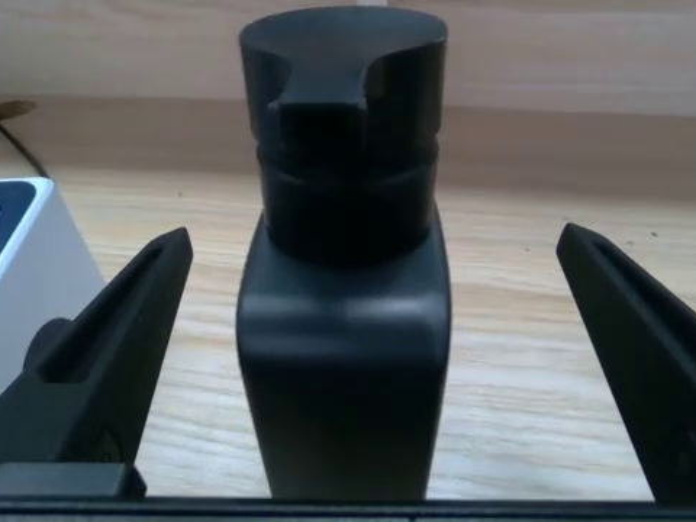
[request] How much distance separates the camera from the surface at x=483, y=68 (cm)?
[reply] 37.9
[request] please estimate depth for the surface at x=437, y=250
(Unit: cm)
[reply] 8.1
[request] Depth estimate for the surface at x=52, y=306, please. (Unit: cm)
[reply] 17.3
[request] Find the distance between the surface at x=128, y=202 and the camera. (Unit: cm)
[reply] 30.6
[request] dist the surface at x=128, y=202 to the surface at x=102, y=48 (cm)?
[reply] 20.6
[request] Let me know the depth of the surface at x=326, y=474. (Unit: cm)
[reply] 9.1
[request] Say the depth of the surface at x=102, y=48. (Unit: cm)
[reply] 42.0
